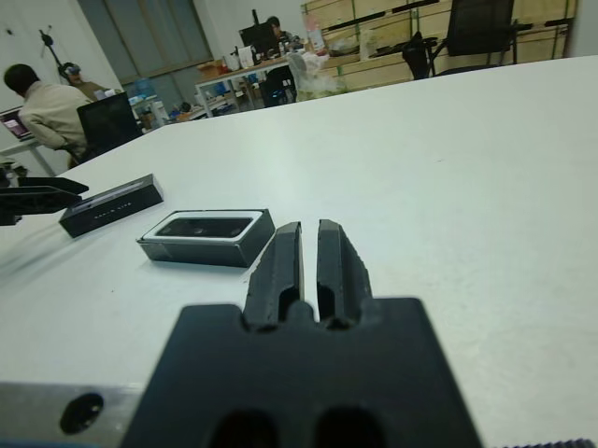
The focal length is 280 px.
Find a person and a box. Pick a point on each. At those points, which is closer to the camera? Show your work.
Person: at (47, 106), depth ≈ 177.1 cm
Box: at (206, 244), depth ≈ 20.4 cm
Depths: 20.4 < 177.1
Closer: box
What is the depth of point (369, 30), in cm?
241.2
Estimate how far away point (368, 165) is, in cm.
29.8
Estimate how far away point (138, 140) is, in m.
0.781
